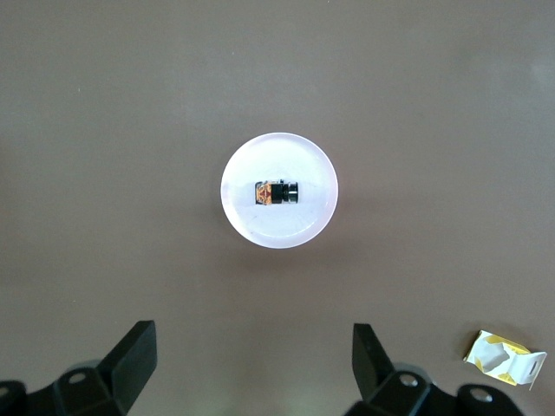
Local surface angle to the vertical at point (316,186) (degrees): 84
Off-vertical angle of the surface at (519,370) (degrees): 86
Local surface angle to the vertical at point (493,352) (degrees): 73
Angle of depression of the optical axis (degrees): 79
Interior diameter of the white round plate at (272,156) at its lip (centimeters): 17
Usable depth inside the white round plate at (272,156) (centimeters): 1
